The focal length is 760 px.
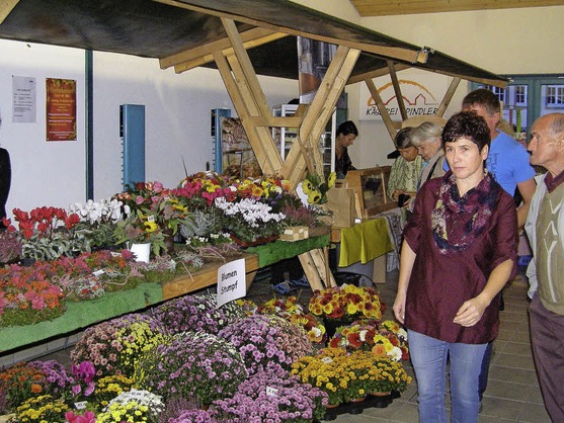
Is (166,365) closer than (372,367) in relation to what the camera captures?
Yes

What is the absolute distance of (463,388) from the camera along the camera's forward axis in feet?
11.1

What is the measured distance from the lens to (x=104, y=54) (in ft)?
21.5

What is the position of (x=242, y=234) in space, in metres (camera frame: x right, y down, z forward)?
(-0.27, 0.16, 5.20)

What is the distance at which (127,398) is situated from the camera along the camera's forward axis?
3.66 metres

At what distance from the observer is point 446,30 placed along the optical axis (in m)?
12.9

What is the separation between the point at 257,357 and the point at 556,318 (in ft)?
5.51

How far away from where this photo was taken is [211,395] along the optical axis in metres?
3.96

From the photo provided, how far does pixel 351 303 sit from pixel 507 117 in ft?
27.0

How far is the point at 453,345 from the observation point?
3372 millimetres

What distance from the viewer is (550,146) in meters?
3.91

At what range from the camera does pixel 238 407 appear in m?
3.80

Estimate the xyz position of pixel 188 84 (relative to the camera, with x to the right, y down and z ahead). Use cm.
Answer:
(-94, -128, 767)

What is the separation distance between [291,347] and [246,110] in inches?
101

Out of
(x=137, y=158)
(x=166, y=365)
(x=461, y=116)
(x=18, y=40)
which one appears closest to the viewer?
(x=461, y=116)

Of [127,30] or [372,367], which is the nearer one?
[372,367]

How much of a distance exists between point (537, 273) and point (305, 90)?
151 inches

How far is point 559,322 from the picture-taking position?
3883 mm

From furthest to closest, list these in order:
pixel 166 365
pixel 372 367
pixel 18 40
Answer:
pixel 18 40 > pixel 372 367 > pixel 166 365

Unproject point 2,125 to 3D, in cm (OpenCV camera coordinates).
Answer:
(-208, -64, 563)

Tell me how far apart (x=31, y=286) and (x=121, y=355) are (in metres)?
1.10

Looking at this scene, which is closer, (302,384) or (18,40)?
(302,384)

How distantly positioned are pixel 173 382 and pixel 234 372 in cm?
34
